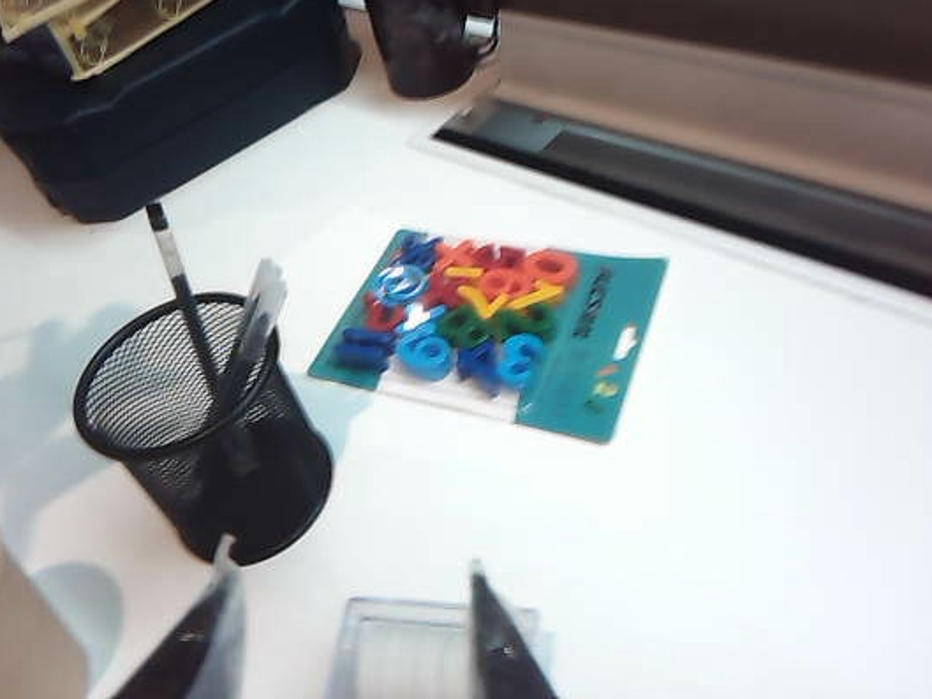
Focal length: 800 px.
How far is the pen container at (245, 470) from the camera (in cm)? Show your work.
Physical size ≈ 12.8 cm
Edge pixels: (123, 327), (311, 524)
Size in pixels = √((311 - 123)² + (524 - 327)²) = 272 px
Distance from the camera = focal length × physical size / size in pixels = 800 × 12.8 / 272 = 37.6 cm
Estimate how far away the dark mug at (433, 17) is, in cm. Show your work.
Physical size ≈ 10.0 cm
Edge pixels: (374, 28), (498, 7)
Size in pixels = √((498 - 374)² + (28 - 7)²) = 126 px
Distance from the camera = focal length × physical size / size in pixels = 800 × 10.0 / 126 = 63.5 cm
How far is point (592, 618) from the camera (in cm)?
32.9
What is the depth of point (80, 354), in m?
0.517
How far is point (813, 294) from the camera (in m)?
0.424
